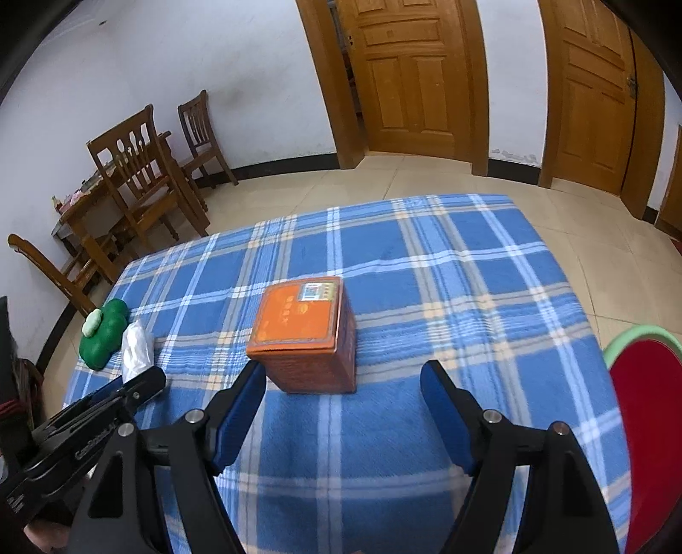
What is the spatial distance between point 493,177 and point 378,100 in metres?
0.934

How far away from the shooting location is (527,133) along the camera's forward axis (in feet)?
3.195

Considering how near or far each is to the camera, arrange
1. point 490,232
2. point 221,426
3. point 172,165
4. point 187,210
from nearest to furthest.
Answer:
1. point 221,426
2. point 490,232
3. point 172,165
4. point 187,210

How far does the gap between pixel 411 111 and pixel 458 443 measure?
1.900 metres

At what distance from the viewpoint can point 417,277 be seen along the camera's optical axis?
18.5 cm

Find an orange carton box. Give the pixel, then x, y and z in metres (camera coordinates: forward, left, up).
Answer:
[304, 328], at (0.114, 0.016, -0.014)

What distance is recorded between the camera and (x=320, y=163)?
5.554 feet

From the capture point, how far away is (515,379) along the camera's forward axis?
0.393 ft

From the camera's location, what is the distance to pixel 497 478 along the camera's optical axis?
0.046 metres

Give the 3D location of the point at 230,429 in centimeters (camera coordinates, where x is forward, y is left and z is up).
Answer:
(7.5, 3.8, -4.5)

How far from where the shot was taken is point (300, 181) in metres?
1.684

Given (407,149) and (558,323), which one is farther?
(407,149)

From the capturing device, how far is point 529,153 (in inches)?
41.64

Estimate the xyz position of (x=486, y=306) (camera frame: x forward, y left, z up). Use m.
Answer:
(0.155, -0.096, -0.007)

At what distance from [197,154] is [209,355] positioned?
2.421 m

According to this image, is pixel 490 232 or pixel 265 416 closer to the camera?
pixel 265 416

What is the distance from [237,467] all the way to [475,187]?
5.084 feet

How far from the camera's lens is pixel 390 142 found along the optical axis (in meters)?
1.646
